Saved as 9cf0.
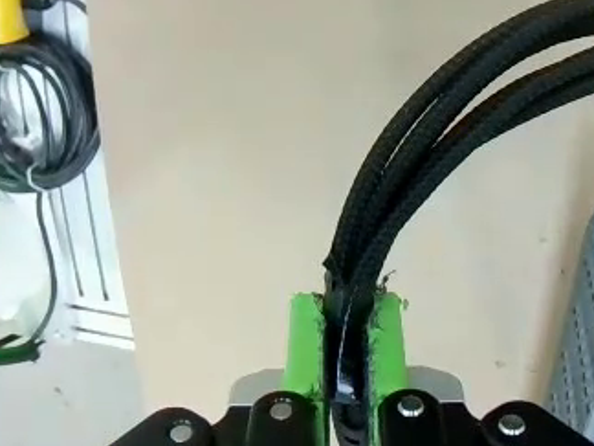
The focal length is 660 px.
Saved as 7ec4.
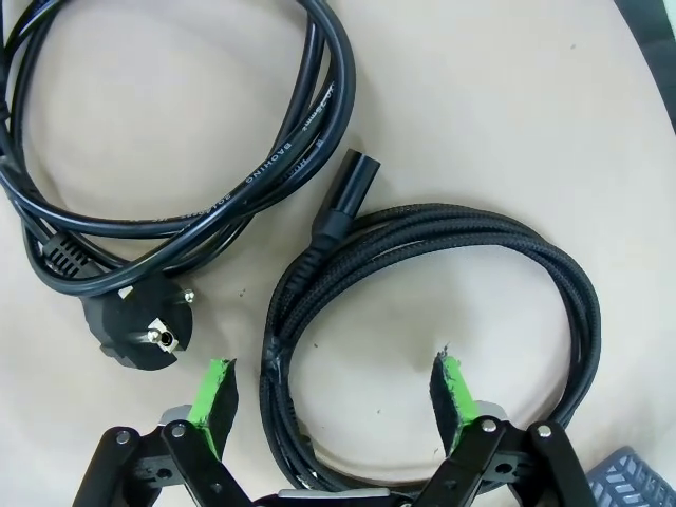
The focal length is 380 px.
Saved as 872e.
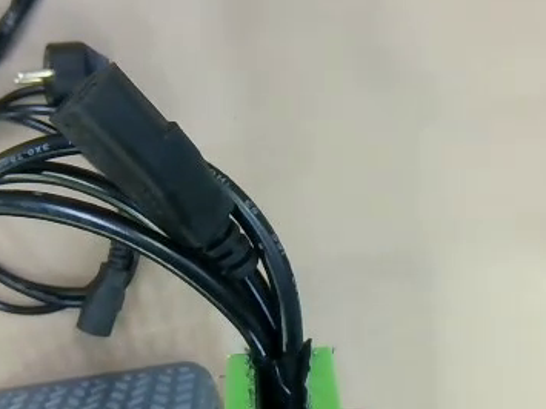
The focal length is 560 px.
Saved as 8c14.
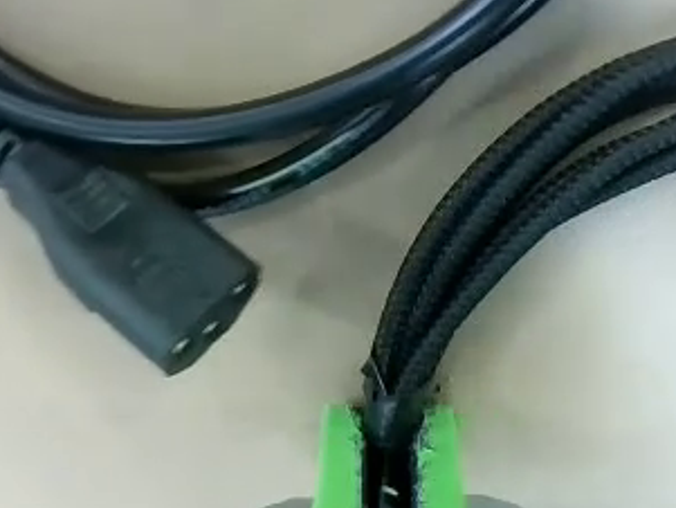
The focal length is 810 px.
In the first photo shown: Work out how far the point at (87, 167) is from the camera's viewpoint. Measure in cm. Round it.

59 cm

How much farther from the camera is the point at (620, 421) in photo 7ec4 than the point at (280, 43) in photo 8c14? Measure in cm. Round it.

5 cm

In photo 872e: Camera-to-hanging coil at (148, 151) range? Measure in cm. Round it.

11 cm

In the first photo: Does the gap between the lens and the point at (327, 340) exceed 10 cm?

yes

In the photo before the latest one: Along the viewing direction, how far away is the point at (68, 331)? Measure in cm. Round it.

37 cm

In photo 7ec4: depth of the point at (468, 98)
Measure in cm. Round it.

13 cm

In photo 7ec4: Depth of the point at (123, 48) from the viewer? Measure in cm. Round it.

12 cm

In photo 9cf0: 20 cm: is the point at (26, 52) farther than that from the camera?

yes

